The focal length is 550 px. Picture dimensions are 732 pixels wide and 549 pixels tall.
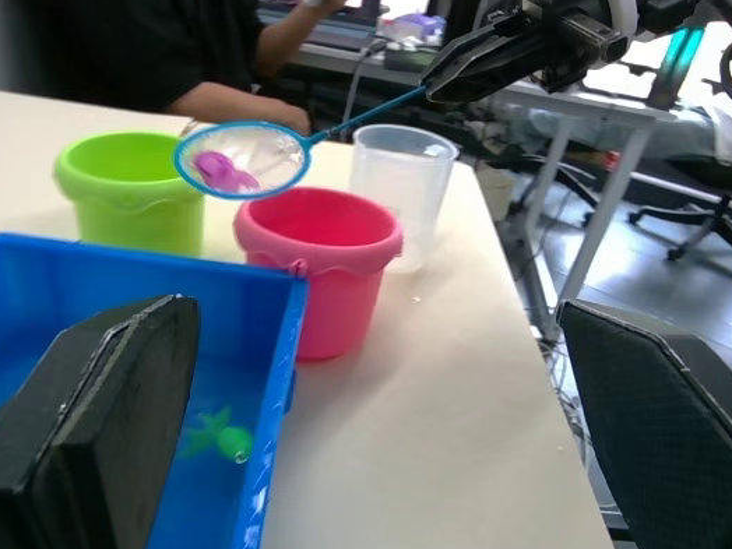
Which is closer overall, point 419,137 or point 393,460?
point 393,460

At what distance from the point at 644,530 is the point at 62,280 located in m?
0.325

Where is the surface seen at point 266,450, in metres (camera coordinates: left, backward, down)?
(0.040, -0.216, 0.070)

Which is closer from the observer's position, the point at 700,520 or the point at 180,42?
the point at 700,520

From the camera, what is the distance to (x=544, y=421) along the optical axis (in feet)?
1.166

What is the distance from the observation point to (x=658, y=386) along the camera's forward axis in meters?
0.069

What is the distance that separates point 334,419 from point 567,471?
5.56 inches

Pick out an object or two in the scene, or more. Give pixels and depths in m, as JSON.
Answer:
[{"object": "cup", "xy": [401, 190], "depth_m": 0.439}]

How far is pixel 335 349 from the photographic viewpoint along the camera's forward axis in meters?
0.371

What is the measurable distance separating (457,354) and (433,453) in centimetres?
10.1

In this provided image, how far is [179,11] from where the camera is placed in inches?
39.67

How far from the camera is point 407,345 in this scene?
406mm

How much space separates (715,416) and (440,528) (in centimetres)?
24.3

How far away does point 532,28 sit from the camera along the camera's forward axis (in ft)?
1.057

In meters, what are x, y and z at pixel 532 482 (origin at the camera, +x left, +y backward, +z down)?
(-0.095, -0.310, 0.119)

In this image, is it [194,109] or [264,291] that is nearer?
[264,291]

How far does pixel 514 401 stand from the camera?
369mm

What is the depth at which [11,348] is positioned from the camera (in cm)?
32.4
